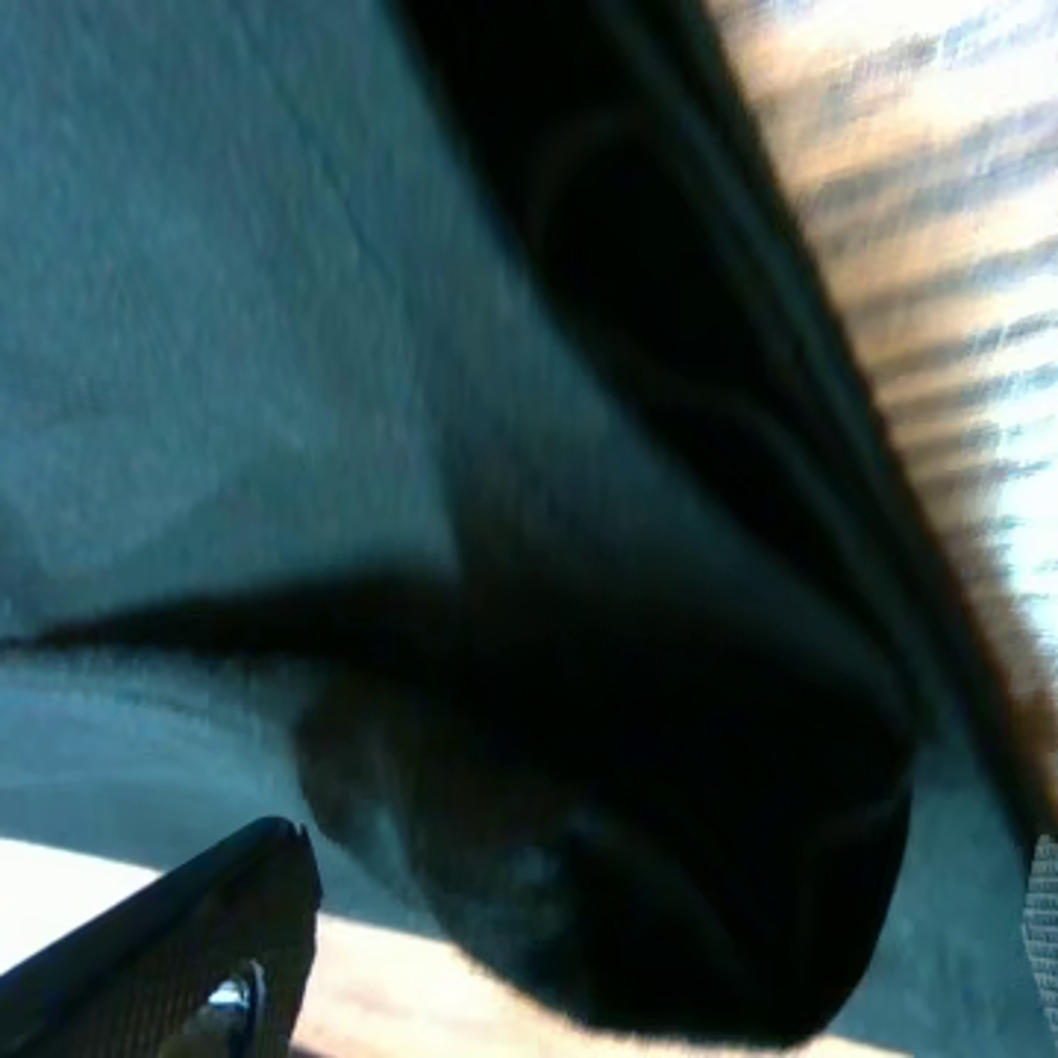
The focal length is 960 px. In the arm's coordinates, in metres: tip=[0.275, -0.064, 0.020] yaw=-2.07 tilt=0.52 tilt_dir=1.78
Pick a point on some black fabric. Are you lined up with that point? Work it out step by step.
Black fabric: at (271, 518)
Spot straight below the gripper: (741, 717)
Gap right in the picture ≈ -0.070 m
Gap up in the picture ≈ 0.003 m
Picture right, in the arm's axes = (cos(yaw), sin(yaw)) = (cos(-2.07), sin(-2.07)) = (-0.479, -0.878)
Picture up, in the arm's axes = (-sin(yaw), cos(yaw)) = (0.878, -0.479)
Move = gap right × picture right + gap up × picture up = -0.070 × (-0.479, -0.878) + 0.003 × (0.878, -0.479) = (0.036, 0.060) m
Target = tip + move = (0.275, -0.064) + (0.036, 0.060) = (0.311, -0.004) m
Distance to move = √(0.036² + 0.060²) = 0.070 m
Lined up (within 0.02 m)? 0.070 ≥ 0.02, so no
